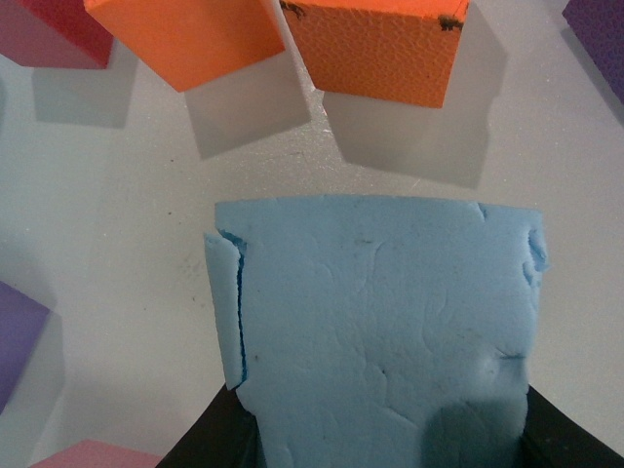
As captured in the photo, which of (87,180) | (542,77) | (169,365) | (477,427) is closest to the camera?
(477,427)

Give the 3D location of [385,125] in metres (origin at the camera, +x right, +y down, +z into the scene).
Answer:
(0.032, -0.050, 0.172)

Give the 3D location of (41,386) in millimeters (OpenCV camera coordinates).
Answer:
(-139, 76, 197)

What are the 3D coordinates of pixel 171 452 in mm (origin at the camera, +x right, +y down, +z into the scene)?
(-23, 34, 62)

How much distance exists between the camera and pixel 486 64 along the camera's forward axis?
16.6cm

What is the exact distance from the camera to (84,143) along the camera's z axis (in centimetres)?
20.6

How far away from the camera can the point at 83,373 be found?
0.632 ft

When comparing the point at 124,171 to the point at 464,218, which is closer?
the point at 464,218

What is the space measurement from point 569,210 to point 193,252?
16.6cm

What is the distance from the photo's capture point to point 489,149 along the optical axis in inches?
6.39

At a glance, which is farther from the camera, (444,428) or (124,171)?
(124,171)

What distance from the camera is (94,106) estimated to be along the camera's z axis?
0.21 m

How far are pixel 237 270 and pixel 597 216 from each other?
0.15m

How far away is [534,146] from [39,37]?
23.1 cm

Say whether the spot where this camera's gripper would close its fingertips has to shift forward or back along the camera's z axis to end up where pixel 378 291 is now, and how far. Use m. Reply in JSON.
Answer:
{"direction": "back", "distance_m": 0.034}

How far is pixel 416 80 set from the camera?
0.485 ft

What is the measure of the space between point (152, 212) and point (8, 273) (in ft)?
0.30

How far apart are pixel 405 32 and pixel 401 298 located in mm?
92

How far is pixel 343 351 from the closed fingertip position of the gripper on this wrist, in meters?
0.03

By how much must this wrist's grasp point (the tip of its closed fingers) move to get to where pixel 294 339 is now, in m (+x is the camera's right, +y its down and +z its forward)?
(-0.011, -0.005, -0.032)

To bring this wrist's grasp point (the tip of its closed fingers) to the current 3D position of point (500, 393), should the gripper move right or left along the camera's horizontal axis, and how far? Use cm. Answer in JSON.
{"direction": "right", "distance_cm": 2.4}

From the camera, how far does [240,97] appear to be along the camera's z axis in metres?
0.19

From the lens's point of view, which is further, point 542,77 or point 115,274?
point 115,274

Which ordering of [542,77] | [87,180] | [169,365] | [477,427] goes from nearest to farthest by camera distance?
[477,427], [542,77], [169,365], [87,180]

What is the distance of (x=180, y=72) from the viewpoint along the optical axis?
18.1cm

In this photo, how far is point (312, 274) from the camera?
0.223 feet

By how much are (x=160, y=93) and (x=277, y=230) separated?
0.16 metres
